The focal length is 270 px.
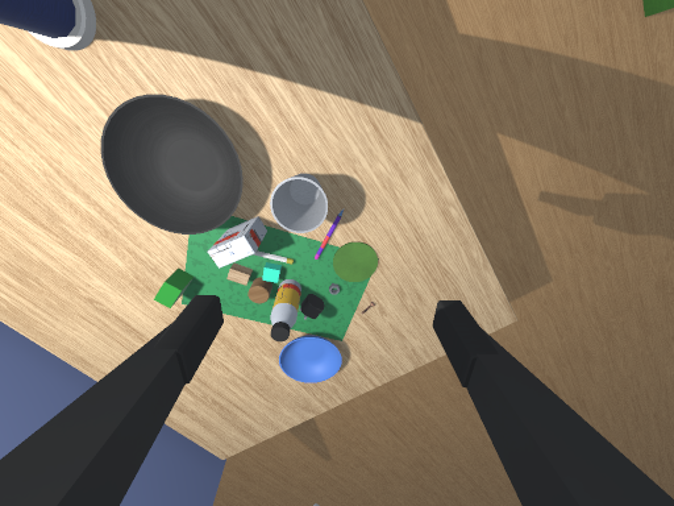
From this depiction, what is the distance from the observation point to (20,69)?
0.379m

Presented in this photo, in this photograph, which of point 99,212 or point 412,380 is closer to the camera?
point 99,212

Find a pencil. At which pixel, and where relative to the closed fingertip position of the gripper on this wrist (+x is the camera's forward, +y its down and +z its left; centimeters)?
(274, 257), offset (39.6, -1.5, 11.3)

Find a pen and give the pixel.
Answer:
(328, 235)

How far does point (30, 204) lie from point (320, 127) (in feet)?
1.664

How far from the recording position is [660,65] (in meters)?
0.966

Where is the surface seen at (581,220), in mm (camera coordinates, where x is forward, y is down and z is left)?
(1218, -144, -1092)

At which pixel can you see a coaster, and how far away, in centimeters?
(354, 261), 52.2 centimeters

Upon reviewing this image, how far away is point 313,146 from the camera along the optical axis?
1.425ft

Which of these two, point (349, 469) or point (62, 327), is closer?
point (62, 327)

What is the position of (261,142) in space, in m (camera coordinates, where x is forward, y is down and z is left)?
(0.429, -0.173, 0.119)

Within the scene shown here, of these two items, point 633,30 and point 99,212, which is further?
point 633,30

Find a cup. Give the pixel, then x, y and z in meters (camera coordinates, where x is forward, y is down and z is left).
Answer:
(299,203), at (0.470, -0.085, 0.065)

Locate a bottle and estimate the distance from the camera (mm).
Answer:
(285, 310), 454 mm

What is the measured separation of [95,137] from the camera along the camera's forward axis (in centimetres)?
41.9

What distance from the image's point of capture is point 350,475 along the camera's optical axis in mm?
2079

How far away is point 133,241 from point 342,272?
0.388 m

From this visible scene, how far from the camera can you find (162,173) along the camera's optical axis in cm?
43.9

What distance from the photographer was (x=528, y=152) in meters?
1.083

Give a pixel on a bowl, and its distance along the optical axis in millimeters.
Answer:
(171, 164), 435 millimeters

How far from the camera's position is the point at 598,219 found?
1.218 m

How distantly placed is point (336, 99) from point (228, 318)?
46.5 cm

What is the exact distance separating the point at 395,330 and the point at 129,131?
1.928ft
